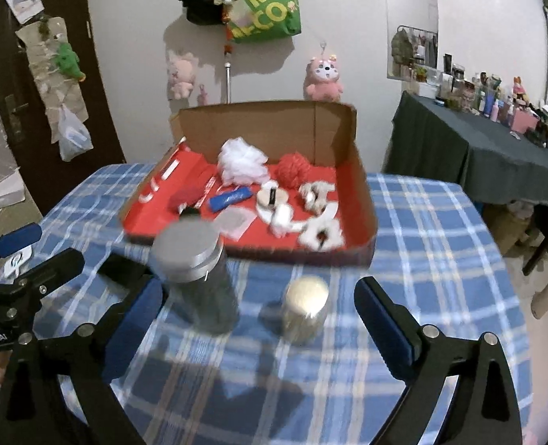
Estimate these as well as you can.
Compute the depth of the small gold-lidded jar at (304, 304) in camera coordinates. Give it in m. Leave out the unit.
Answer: 0.194
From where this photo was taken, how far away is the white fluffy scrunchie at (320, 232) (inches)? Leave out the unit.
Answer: 13.7
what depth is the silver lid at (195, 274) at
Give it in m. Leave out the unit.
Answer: 0.174
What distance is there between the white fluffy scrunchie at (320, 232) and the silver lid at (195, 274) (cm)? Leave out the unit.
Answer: 21.5
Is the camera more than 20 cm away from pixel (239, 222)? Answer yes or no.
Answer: yes
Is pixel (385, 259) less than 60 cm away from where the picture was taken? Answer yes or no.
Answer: yes
